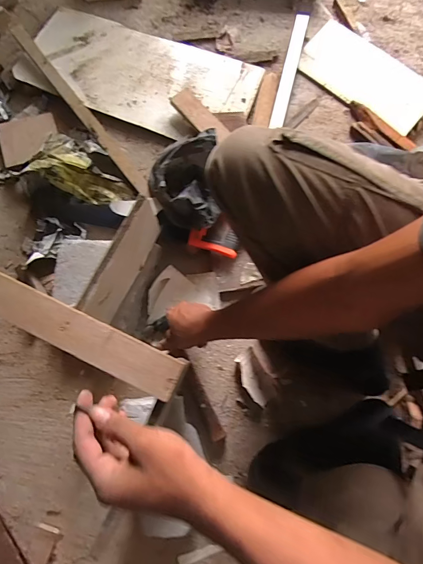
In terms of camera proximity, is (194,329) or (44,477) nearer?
(194,329)

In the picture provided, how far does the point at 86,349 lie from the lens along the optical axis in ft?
1.468

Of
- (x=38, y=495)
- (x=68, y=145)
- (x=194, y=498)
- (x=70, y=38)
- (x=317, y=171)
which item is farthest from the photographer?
(x=70, y=38)

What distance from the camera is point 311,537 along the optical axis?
274 mm

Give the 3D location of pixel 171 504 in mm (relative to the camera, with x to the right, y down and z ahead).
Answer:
(-32, 170, 272)

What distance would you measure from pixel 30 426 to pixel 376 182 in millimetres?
689

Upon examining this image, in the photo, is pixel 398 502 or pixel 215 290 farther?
pixel 215 290

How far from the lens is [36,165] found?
658 millimetres

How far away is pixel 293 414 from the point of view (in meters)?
0.669

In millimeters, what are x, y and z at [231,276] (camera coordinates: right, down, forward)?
(40, -13, 703)

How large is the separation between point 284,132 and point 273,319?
0.709 feet

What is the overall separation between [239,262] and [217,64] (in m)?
0.512

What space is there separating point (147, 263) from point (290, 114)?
0.518 m

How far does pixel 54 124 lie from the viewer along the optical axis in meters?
0.751

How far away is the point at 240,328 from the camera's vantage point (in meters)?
0.472

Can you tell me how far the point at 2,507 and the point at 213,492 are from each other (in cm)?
54.1

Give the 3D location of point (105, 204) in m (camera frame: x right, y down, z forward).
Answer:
(-0.235, -0.173, 0.734)

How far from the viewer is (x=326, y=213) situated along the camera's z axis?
14.95 inches

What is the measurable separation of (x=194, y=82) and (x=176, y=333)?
2.003 ft

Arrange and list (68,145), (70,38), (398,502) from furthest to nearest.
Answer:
(70,38) → (68,145) → (398,502)

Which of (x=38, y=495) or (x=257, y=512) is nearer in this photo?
(x=257, y=512)

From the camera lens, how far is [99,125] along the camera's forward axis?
74.5cm

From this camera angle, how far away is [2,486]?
60.9 centimetres
